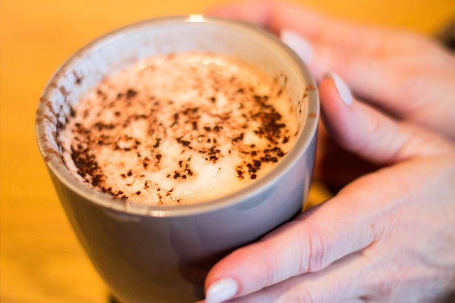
the mug rim at (192, 207) overall length = 8 cm.
